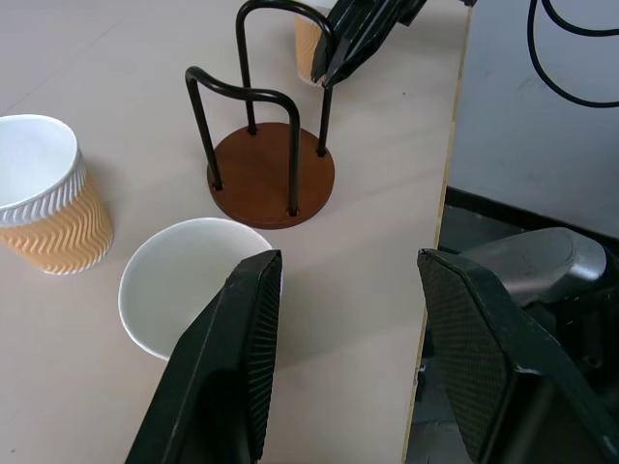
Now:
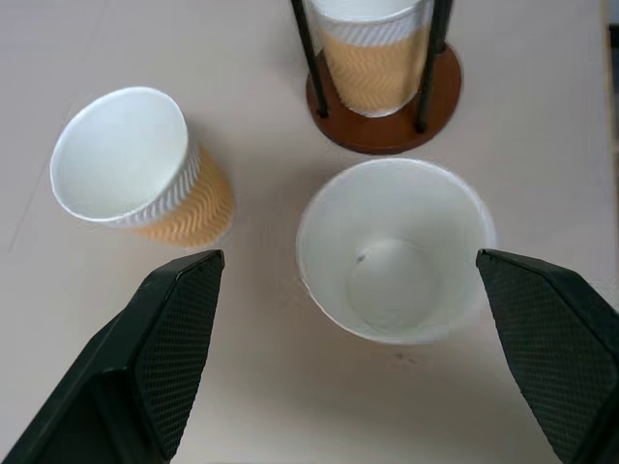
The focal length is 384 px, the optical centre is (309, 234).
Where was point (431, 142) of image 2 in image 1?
[301, 227]
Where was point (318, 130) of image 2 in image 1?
[212, 199]
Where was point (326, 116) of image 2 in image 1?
[220, 189]
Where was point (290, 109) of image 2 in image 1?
[192, 176]
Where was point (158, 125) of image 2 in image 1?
[55, 147]
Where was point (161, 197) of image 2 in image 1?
[30, 202]
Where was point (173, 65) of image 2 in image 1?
[104, 118]
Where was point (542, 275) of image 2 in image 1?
on the gripper
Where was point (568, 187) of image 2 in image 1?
[399, 283]
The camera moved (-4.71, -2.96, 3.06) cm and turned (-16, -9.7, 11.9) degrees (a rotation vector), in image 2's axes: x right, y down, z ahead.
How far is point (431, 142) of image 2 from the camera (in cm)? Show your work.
In image 1: (301, 227)
Lens distortion: small
With the camera's turn undone = (301, 227) rotated by (16, 9.7, -11.9) degrees = (355, 111)
Parallax in x = 355 − 431 = -76 px
Pixels from centre = 355 − 309 = 46 px
Depth = (focal length × move right − pixels from centre × move ahead) / parallax = (384 × (-4.71) − 46 × 3.06) / (-76) = (-1808.64 − 140.76) / (-76) = -1949.4 / (-76) = 25.7 cm
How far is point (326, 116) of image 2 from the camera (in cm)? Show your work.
In image 1: (220, 189)
Lens distortion: small
With the camera's turn undone = (220, 189) rotated by (16, 9.7, -11.9) degrees = (264, 91)
Parallax in x = 264 − 326 = -62 px
Pixels from centre = 264 − 309 = -45 px
Depth = (focal length × move right − pixels from centre × move ahead) / parallax = (384 × (-4.71) − (-45) × 3.06) / (-62) = (-1808.64 − (-137.7)) / (-62) = -1670.94 / (-62) = 27.0 cm
